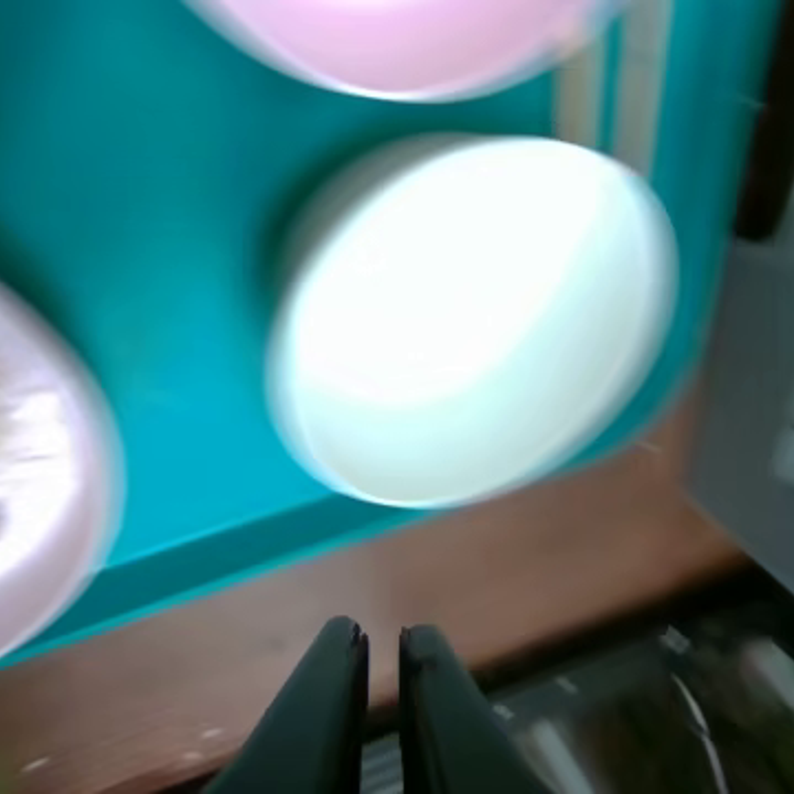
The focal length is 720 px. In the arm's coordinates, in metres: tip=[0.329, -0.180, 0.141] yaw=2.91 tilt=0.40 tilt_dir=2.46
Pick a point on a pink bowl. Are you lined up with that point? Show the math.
Pink bowl: at (415, 51)
Spot straight below the gripper: (208, 237)
Error right in the picture: about 0.045 m
Error up in the picture: about 0.053 m
Picture right, in the arm's axes = (cos(yaw), sin(yaw)) = (cos(2.91), sin(2.91)) = (-0.973, 0.230)
Picture up, in the arm's axes = (-sin(yaw), cos(yaw)) = (-0.230, -0.973)
Move = error right * picture right + error up * picture up = 0.045 * (-0.973, 0.230) + 0.053 * (-0.230, -0.973) = (-0.056, -0.041) m
New position = tip + move = (0.329, -0.180) + (-0.056, -0.041) = (0.273, -0.221) m
Length of the move = sqrt((-0.056)^2 + (-0.041)^2) = 0.069 m
Lined up (within 0.02 m)? 0.069 >= 0.02, so no
